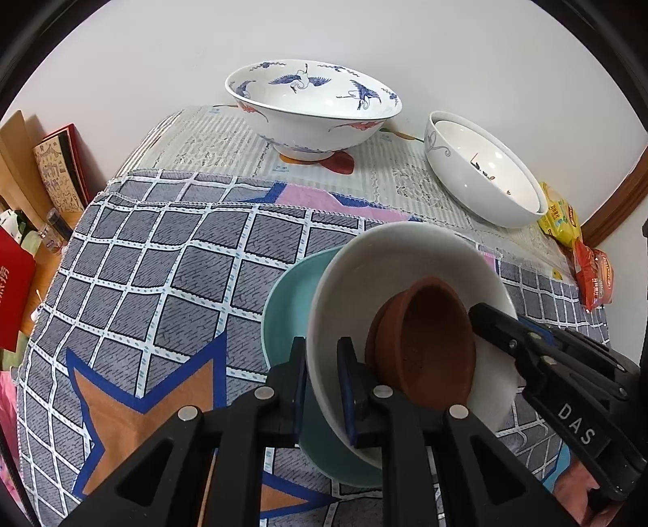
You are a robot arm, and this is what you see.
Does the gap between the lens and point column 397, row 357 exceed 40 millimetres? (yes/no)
Yes.
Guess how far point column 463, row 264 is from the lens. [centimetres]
12.8
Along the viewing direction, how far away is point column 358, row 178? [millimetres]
245
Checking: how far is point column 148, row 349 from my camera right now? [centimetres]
12.1
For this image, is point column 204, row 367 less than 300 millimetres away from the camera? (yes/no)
Yes.
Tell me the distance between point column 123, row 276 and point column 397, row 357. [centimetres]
19.2
